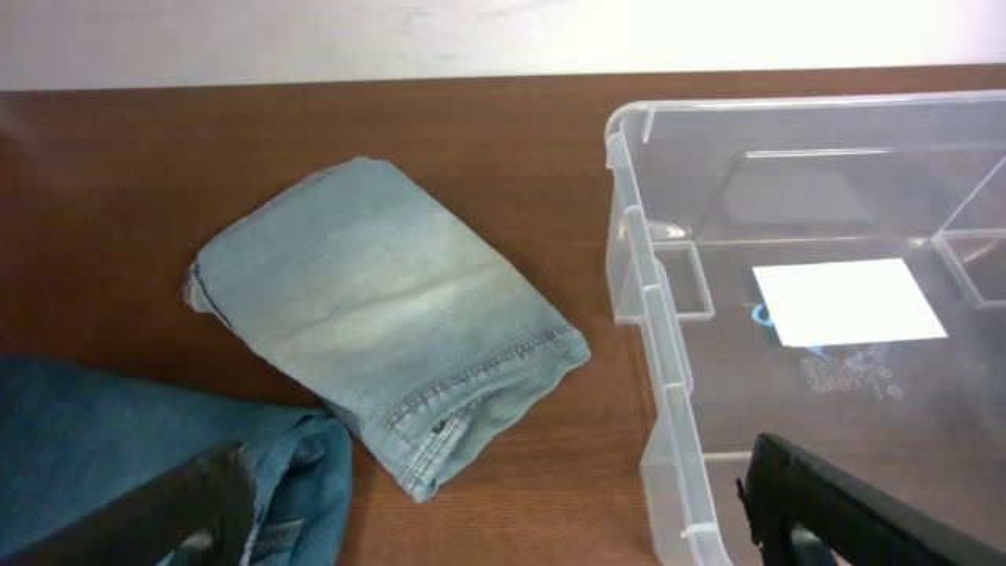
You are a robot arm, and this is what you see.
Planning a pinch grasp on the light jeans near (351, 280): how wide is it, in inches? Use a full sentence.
To fit around the light jeans near (351, 280), the fingers should spread 9.6 inches.
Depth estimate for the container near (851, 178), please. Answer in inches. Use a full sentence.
From the lens, the container near (851, 178) is about 14.6 inches away.
